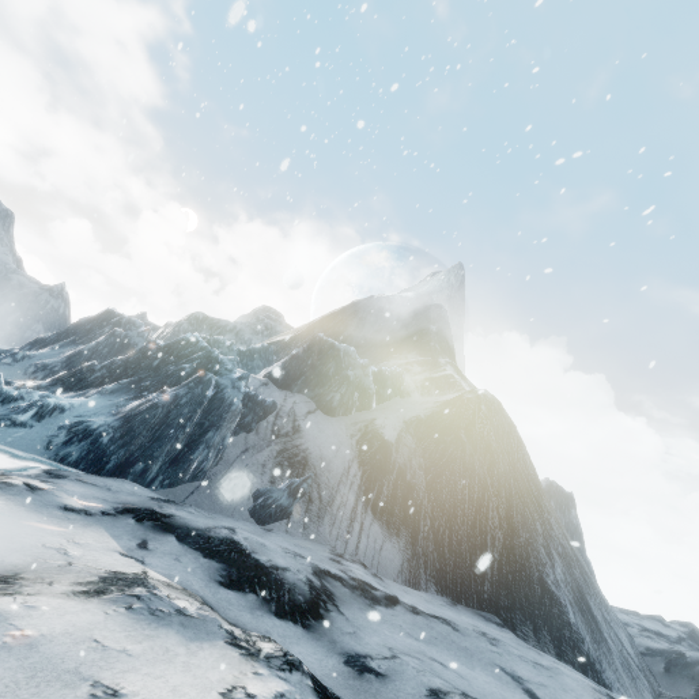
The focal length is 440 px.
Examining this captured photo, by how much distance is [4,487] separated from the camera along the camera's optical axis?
777 centimetres

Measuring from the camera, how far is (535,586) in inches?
670

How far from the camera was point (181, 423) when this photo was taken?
615 inches

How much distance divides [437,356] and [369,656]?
31252 mm

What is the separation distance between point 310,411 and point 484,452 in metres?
8.78

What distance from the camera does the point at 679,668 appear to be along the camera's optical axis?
2214cm

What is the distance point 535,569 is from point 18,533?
1780 cm

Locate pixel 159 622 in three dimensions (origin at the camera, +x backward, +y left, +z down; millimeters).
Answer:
(-4400, 1872, 2709)

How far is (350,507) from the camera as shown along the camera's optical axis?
54.1ft

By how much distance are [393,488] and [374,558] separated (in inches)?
144

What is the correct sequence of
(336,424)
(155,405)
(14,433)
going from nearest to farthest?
(14,433) → (155,405) → (336,424)

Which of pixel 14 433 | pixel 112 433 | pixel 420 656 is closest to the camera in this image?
pixel 420 656

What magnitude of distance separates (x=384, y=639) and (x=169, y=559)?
415 cm

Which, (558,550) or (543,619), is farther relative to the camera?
(558,550)

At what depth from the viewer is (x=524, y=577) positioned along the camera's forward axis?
17.2m

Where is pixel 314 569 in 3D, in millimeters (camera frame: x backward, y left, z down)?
(-10008, 773, 5001)

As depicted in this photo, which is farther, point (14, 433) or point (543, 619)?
point (543, 619)

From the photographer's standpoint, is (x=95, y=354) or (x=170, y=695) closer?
(x=170, y=695)

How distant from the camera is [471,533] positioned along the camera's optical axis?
703 inches

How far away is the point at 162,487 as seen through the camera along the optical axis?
1419cm

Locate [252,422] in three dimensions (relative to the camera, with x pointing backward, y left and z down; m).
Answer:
(-19.31, 4.26, 3.25)

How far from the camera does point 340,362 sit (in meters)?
25.0

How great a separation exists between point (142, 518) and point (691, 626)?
56.6 meters
